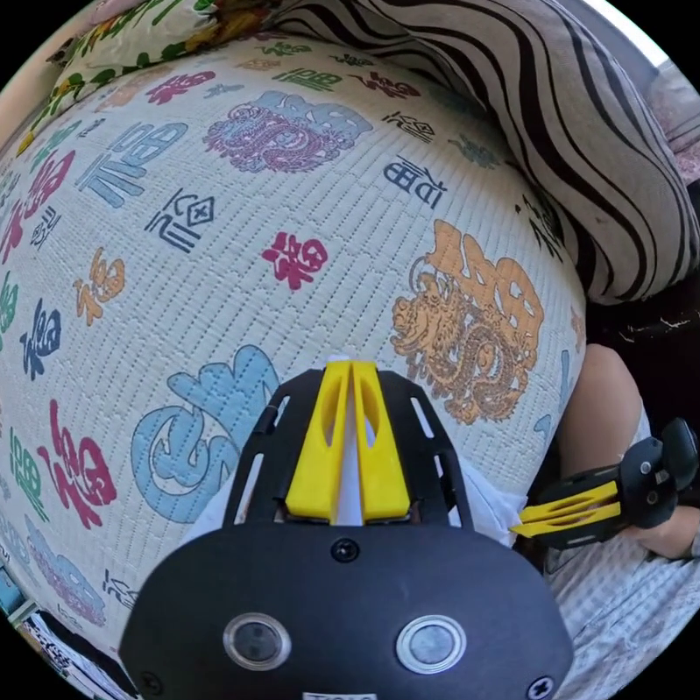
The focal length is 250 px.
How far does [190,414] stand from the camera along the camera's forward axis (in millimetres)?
146

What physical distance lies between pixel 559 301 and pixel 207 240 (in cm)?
38.3

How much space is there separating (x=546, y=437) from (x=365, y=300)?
0.241m

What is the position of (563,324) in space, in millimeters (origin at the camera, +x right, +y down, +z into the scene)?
(263, -34, 234)

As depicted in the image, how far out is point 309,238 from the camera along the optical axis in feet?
0.602

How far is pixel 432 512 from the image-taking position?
5.6 cm

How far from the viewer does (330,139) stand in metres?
0.209

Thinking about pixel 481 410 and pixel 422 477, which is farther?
pixel 481 410

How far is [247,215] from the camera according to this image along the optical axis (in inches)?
6.91

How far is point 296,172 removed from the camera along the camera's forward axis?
0.629 ft

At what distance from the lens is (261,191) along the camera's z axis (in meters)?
0.182

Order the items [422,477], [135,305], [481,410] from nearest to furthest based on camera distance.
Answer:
[422,477] → [135,305] → [481,410]

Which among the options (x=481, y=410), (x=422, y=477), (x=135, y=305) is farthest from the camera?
(x=481, y=410)

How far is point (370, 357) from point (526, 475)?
0.206m

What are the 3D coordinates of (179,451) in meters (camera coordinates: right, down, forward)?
(-0.121, 0.070, 0.140)

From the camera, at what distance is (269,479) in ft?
0.214

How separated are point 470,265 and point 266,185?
203 millimetres

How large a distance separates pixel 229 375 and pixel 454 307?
187 millimetres

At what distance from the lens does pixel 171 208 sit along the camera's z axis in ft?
0.531

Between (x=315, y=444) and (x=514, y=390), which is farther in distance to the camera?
(x=514, y=390)

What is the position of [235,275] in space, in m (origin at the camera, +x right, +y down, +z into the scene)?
(-0.085, -0.056, 0.167)

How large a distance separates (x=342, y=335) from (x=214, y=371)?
0.094m

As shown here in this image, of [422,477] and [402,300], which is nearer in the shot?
[422,477]
